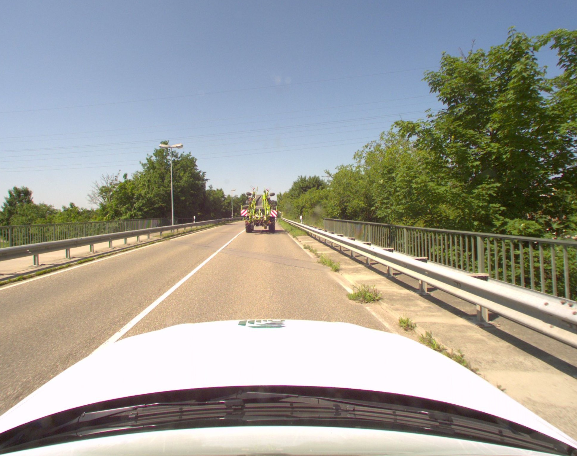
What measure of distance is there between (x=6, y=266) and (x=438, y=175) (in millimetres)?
12958

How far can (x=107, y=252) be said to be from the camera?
10310 mm

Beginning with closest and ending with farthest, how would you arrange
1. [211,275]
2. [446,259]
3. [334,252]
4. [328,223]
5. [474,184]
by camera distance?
[446,259] → [211,275] → [474,184] → [334,252] → [328,223]

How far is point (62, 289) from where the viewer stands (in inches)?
214

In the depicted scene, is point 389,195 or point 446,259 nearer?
point 446,259

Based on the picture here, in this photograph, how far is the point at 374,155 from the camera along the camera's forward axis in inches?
733

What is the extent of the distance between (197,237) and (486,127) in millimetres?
15547

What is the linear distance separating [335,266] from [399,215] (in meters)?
3.52

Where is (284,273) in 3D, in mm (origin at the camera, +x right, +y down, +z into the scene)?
(-135, 1108, 7264)

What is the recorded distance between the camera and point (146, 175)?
33865 mm

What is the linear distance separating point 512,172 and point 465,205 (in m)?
1.74

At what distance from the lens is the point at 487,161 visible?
771 cm

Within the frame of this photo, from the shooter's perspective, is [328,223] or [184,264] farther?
[328,223]

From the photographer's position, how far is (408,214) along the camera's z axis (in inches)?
328

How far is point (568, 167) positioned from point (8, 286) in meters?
13.9

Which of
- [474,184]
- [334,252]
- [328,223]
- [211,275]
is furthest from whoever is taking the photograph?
[328,223]

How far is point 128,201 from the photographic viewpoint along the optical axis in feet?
88.3

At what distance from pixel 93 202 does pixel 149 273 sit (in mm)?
29185

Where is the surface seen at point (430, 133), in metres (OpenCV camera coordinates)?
(3.26, -2.17, 6.97)

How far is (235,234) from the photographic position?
791 inches

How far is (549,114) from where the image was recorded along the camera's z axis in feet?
20.5

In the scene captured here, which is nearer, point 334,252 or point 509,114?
point 509,114

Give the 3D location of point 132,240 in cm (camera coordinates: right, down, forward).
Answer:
(-855, 69, 1491)
